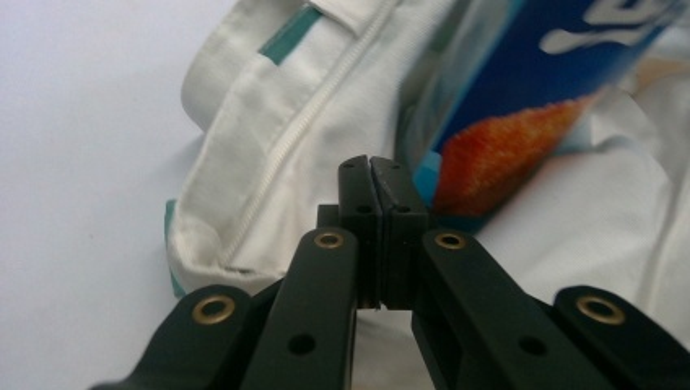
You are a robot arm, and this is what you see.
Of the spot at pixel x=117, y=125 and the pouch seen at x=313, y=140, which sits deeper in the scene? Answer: the spot at pixel x=117, y=125
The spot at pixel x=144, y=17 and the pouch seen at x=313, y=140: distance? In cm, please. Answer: around 22.2 cm
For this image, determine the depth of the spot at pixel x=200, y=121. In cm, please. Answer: around 18.2 cm
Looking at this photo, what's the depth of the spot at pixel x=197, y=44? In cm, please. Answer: around 25.6 cm
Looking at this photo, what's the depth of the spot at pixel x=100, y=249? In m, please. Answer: around 0.171 m
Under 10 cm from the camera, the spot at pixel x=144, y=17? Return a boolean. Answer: false
